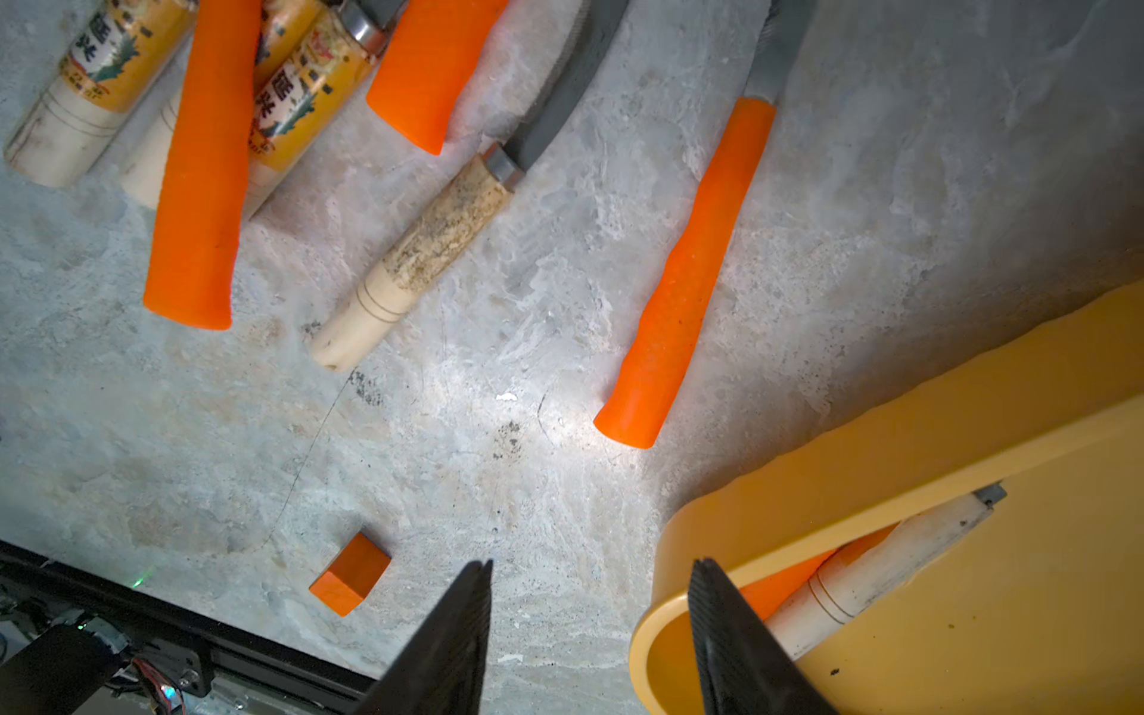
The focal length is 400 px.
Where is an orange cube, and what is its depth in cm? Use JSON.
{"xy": [343, 584], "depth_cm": 25.0}
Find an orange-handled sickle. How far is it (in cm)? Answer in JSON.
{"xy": [208, 159], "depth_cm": 14.9}
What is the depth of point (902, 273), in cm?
16.5
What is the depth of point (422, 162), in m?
0.180
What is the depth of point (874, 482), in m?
0.137
